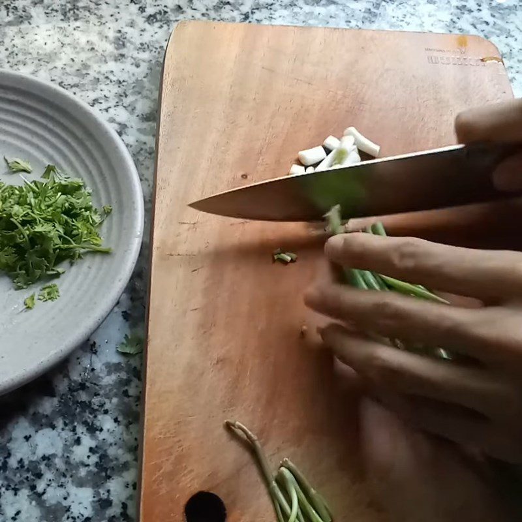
Now find how far the scallion white piece at (363, 142) is from pixel (342, 62). Measure in inches.
Somewhere around 3.5 inches.
I need to know if pixel (123, 334) is closer than 53 inches to the camera. Reply YES or NO.
YES
From the camera's point of view, is the kitchen knife at (372, 185) more than 42 inches away? Reply YES or NO.
NO
Next, the distance between pixel (369, 12) and the kitchen knife at (372, 185). Measure in inches.
About 10.9 inches.
Need depth of the scallion white piece at (363, 142) from the camera. Measure in inches.
29.3 inches or so.
From the camera, how far is pixel (369, 12)? Measure in inches.
Depth: 35.6 inches.
pixel (342, 62) vs pixel (452, 391), which is further away
My answer is pixel (342, 62).
